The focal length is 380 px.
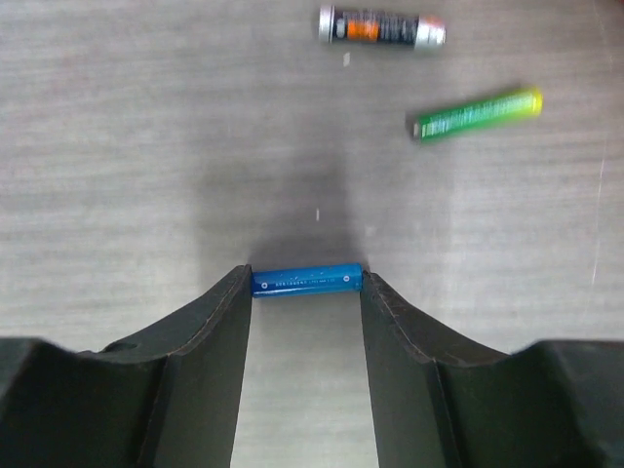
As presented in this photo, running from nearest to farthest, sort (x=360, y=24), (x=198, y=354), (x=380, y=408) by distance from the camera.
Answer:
(x=198, y=354)
(x=380, y=408)
(x=360, y=24)

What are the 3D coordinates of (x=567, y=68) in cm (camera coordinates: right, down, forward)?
(9.2, -5.9, 13.6)

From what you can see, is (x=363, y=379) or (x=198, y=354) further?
(x=363, y=379)

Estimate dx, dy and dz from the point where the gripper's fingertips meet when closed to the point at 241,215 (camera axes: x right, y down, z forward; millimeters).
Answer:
(-25, -25, 0)

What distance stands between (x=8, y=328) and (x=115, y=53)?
123 mm

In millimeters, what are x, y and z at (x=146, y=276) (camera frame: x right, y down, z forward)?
(-68, 17, 155)

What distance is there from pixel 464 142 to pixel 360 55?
50 millimetres

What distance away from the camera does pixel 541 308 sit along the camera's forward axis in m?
0.154

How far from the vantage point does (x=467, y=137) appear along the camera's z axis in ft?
0.465

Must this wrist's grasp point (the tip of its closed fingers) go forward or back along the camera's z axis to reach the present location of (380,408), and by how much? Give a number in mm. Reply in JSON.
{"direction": "back", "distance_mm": 43}

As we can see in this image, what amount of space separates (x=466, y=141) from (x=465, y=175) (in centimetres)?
1.2

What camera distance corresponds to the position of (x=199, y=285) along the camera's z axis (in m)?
0.155

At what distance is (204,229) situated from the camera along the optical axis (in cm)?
15.1

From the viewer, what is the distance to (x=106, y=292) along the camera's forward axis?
157mm

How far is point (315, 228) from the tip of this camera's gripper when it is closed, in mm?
20

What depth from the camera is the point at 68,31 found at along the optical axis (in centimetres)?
13.8

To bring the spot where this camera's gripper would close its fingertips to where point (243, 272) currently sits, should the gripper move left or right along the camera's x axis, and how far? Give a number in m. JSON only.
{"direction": "left", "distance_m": 0.023}

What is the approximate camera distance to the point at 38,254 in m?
0.154

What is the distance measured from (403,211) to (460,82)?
2.01 inches

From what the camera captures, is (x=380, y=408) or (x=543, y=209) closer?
(x=380, y=408)

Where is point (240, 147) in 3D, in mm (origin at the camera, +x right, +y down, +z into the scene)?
(-28, -33, 144)

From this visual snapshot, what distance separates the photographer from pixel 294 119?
142 mm

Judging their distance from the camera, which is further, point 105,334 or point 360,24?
point 105,334

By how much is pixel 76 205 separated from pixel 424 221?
13.7 cm

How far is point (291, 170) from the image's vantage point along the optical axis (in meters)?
0.146

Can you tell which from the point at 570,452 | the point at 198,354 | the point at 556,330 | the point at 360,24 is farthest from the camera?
the point at 556,330

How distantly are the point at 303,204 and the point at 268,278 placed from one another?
0.032 m
